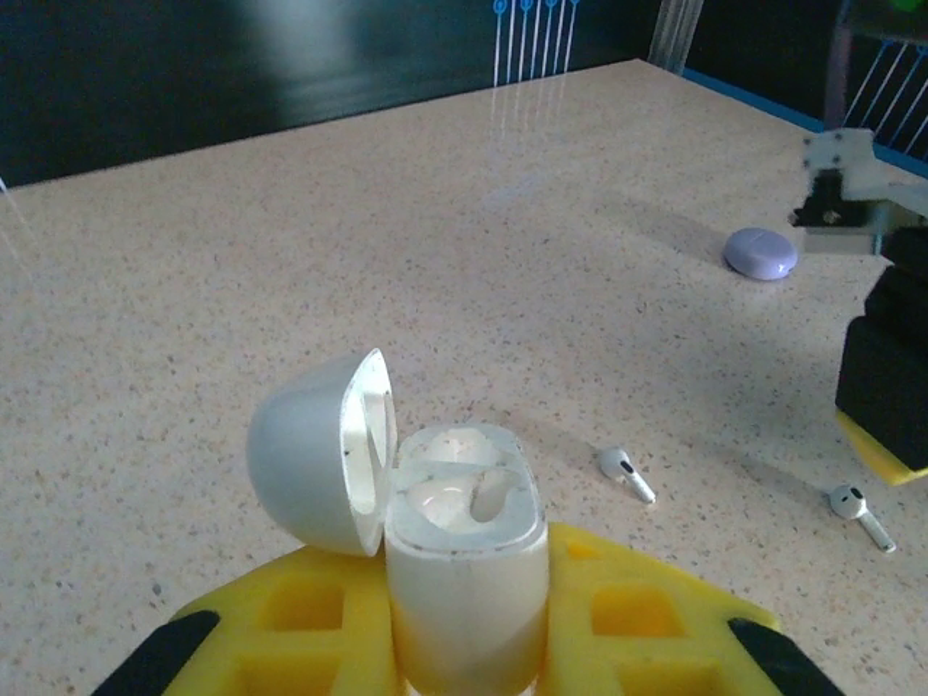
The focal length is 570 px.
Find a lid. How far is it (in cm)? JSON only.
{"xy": [324, 434], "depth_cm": 6.4}
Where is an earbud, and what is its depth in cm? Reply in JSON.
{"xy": [848, 503], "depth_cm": 27.4}
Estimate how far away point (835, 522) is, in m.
0.273
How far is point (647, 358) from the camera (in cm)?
35.0
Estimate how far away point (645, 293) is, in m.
0.397
